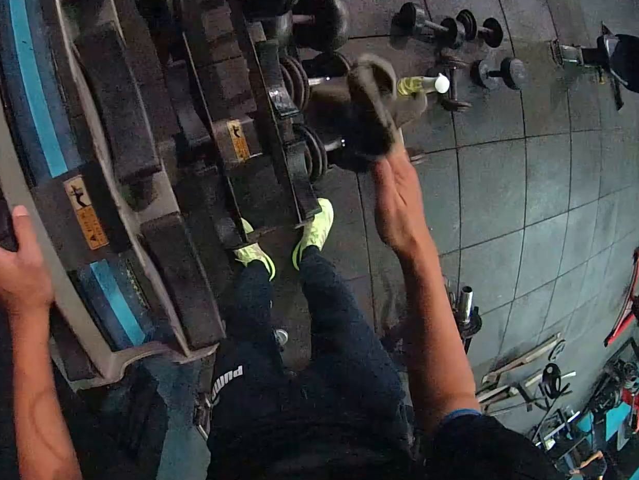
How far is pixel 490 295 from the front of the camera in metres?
1.70

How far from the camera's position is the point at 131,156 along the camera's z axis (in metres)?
0.24

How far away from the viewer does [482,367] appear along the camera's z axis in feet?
6.48

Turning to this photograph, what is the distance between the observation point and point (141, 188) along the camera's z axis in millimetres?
281

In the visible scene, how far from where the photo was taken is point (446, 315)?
1.163 feet

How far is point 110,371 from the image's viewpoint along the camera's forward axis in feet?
1.00

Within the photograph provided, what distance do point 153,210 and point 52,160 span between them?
138mm

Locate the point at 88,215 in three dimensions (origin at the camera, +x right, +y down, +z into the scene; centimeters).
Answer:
(-24.3, -3.1, 27.6)

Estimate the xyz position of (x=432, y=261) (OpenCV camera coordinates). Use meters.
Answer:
(0.134, 0.023, 0.361)

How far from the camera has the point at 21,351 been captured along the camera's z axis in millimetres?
193

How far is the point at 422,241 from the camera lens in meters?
0.35

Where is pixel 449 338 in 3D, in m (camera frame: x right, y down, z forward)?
(0.160, 0.111, 0.347)

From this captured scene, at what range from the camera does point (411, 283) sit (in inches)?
14.87

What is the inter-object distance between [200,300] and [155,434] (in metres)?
0.66
